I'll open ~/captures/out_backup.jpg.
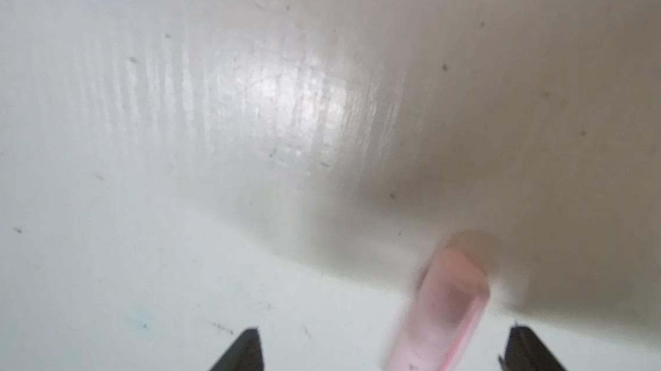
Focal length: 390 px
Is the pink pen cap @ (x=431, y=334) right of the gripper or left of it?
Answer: Right.
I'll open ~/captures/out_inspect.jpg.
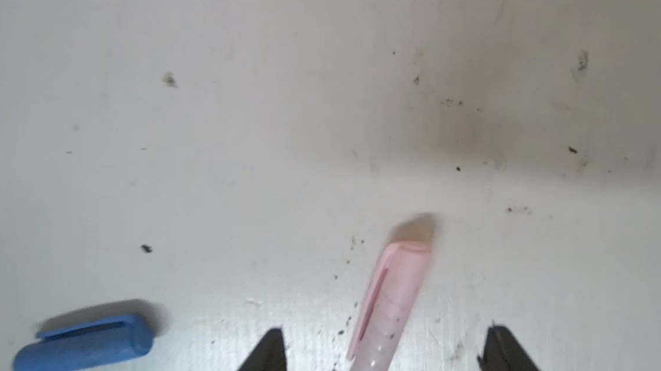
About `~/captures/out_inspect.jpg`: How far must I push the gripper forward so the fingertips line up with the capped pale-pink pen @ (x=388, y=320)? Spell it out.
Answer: Four centimetres.
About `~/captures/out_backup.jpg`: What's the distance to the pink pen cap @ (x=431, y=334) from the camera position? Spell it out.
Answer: Ten centimetres.
